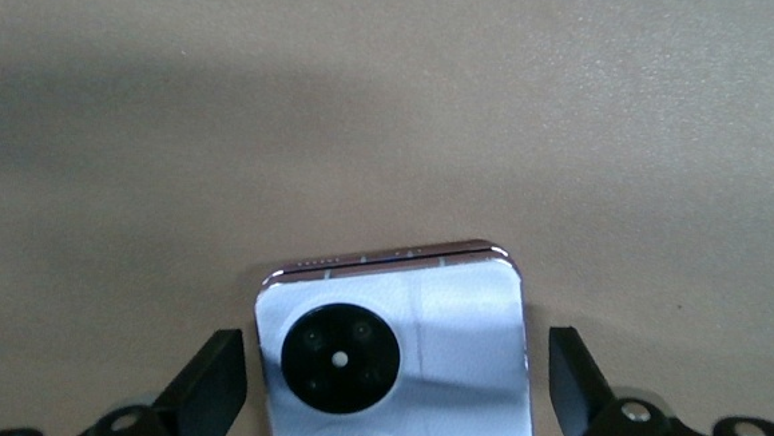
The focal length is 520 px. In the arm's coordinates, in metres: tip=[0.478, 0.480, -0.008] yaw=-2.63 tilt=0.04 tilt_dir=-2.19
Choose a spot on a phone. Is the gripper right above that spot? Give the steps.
Phone: at (397, 360)
Where the gripper would land: (396, 336)
Offset right in the picture ≈ 0.001 m
Offset up in the picture ≈ 0.003 m
Picture right, in the arm's axes = (cos(yaw), sin(yaw)) = (cos(-2.63), sin(-2.63)) = (-0.872, -0.490)
Picture up, in the arm's axes = (-sin(yaw), cos(yaw)) = (0.490, -0.872)
Move = offset right · picture right + offset up · picture up = 0.001 · (-0.872, -0.490) + 0.003 · (0.490, -0.872) = (0.001, -0.003) m
Goal = tip + move = (0.478, 0.480) + (0.001, -0.003) = (0.479, 0.477) m
Length of the move = √(0.001² + (-0.003)²) = 0.003 m
Lined up (within 0.02 m)? 0.003 < 0.02, so yes
